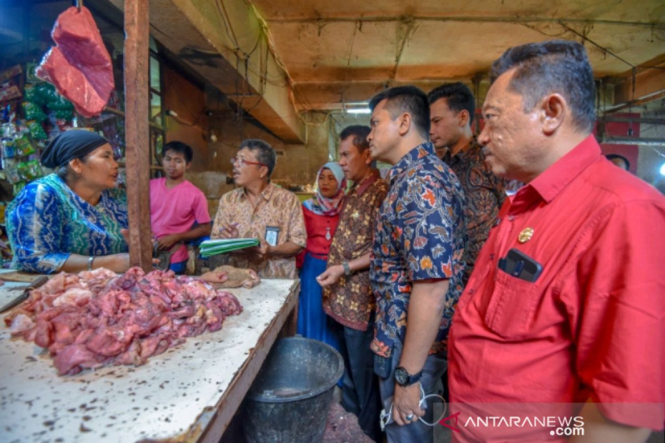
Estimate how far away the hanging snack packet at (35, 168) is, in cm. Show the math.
Edge pixels: (32, 159), (32, 180)
Actual size ≈ 20.6 cm
Apparent size = 180 - 159 = 21 px
Focal length ≈ 330 px
Distance = focal length · actual size / apparent size = 330 · 20.6 / 21 = 323.7 cm
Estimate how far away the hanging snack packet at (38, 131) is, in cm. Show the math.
Edge pixels: (31, 120), (41, 140)
Actual size ≈ 21.5 cm
Apparent size = √((41 - 31)² + (140 - 120)²) = 22 px
Distance = focal length · actual size / apparent size = 330 · 21.5 / 22 = 322.5 cm
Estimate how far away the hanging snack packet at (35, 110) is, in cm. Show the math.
Edge pixels: (24, 115), (46, 115)
Actual size ≈ 21.3 cm
Apparent size = 46 - 24 = 22 px
Distance = focal length · actual size / apparent size = 330 · 21.3 / 22 = 319.5 cm
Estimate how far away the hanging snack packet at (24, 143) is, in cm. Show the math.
Edge pixels: (19, 136), (28, 155)
Actual size ≈ 21.3 cm
Apparent size = √((28 - 19)² + (155 - 136)²) = 21 px
Distance = focal length · actual size / apparent size = 330 · 21.3 / 21 = 334.7 cm
